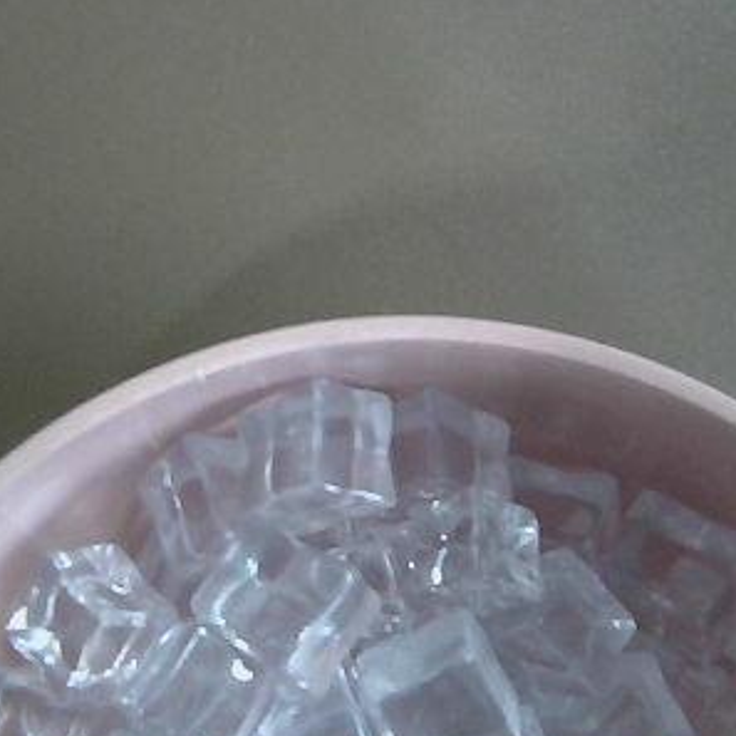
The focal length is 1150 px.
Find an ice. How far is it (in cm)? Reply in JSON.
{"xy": [87, 623], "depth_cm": 21.7}
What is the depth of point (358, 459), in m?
0.213
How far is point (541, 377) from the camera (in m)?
0.189
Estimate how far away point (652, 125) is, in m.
0.270
